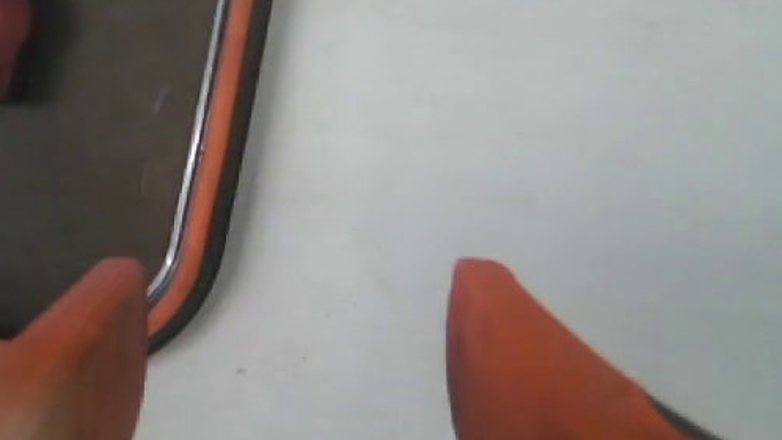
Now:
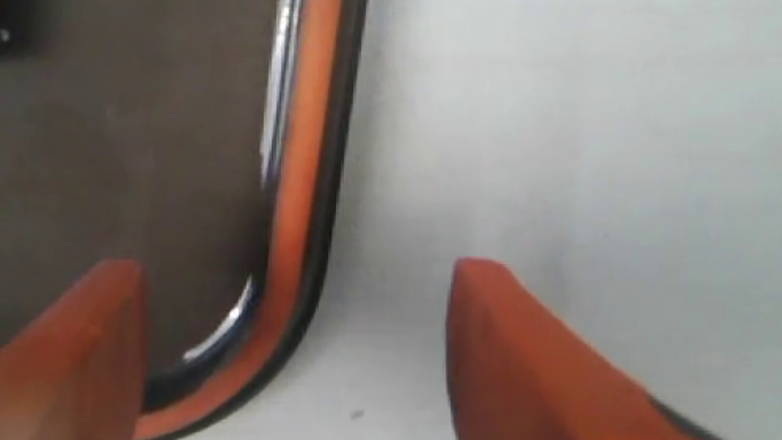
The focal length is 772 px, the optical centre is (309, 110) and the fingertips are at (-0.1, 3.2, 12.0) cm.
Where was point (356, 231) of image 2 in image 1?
[248, 233]
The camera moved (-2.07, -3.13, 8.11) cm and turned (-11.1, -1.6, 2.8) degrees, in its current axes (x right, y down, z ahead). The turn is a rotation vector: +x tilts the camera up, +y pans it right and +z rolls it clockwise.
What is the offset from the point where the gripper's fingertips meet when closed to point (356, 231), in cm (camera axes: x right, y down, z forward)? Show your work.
Same point in image 1: (248, 233)
Lens distortion: small
Without the rotation = (248, 233) rotated by (11.1, 1.6, -2.8) degrees = (273, 85)
Parallax in y = 85 - 231 = -146 px
Pixels from centre = 85 - 110 = -25 px
Depth = (focal length · move down - pixels from centre · move ahead) / parallax = (772 · (-3.13) - (-25) · 8.11) / (-146) = (-2416.36 - (-202.75)) / (-146) = -2213.61 / (-146) = 15.2 cm
Right of the camera = (x - centre x) · depth / focal length = (356 - 309) · 15.2 / 772 = 0.9 cm
Down from the camera = (y - centre y) · depth / focal length = (231 - 110) · 15.2 / 772 = 2.4 cm
Offset = (right, down, depth) - fingertips = (0.9, 2.4, 15.2) - (-0.1, 3.2, 12.0) = (1.0, -0.8, 3.2) cm
Between the fingers? no
